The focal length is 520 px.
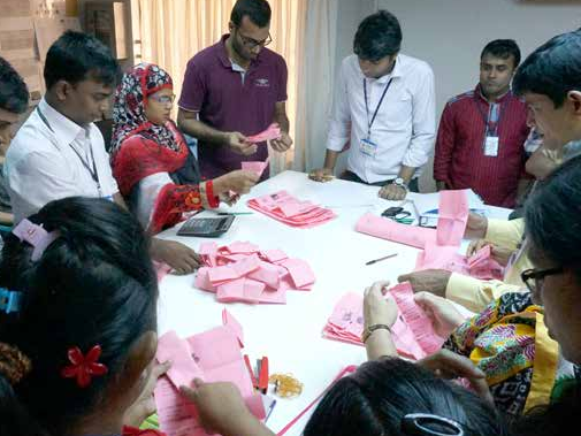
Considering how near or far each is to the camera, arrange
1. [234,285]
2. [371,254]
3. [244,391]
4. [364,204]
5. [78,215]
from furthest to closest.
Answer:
[364,204] > [371,254] > [234,285] > [244,391] > [78,215]

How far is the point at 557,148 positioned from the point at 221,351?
1.17m

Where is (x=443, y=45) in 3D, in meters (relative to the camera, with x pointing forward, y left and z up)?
(4.35, -1.24, 1.41)

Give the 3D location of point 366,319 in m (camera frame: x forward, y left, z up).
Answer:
(1.44, -0.20, -0.27)

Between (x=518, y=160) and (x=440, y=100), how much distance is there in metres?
1.44

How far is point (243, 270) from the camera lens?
177 centimetres

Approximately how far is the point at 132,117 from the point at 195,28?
1.53 metres

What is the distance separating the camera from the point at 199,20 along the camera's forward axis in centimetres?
359

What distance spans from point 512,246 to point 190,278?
3.93 ft

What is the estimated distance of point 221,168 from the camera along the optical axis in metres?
3.15

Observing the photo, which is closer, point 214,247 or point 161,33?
point 214,247

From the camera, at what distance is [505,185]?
10.7 feet

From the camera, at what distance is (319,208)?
2.46 metres

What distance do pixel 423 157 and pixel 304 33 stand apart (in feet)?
6.16

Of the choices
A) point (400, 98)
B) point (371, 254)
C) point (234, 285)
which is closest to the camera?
point (234, 285)

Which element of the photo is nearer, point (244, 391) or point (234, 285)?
point (244, 391)

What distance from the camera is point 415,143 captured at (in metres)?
3.20

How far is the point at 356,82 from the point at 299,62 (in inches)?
55.5

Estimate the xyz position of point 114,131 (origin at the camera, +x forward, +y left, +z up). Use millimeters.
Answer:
(2356, 811, 398)

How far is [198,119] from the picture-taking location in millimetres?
3178

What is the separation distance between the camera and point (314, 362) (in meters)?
1.42

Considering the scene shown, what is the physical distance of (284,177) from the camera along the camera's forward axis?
9.87 feet

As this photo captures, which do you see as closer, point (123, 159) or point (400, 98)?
point (123, 159)
